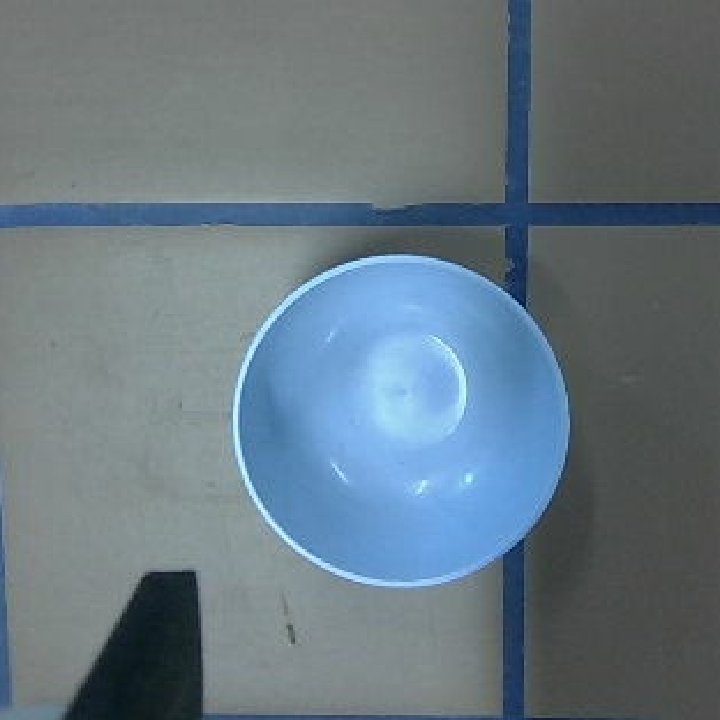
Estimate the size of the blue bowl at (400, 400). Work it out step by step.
Actual size ≈ 14.1 cm
Edge pixels: (234, 421), (568, 421)
Apparent size = 568 − 234 = 334 px
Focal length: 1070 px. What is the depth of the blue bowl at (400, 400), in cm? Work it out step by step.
Depth = focal length × actual size / apparent size = 1070 × 14.1 / 334 = 45.2 cm
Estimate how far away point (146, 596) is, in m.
0.137
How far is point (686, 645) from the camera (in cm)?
49.4
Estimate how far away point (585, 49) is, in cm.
46.5
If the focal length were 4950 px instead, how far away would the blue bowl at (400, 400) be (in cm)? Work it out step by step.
Depth = focal length × actual size / apparent size = 4950 × 14.1 / 334 = 209.0 cm
